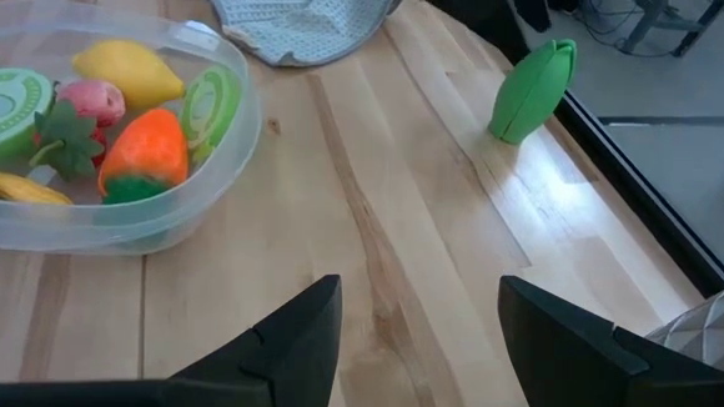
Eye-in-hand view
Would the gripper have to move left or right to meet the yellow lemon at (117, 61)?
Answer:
left
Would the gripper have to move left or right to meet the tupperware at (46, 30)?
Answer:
left
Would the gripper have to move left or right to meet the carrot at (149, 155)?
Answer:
left
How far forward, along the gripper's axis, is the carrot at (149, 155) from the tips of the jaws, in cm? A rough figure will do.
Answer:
11 cm
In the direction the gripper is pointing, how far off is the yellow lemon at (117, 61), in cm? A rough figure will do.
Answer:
17 cm
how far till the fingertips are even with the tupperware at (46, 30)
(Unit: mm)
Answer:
187 mm
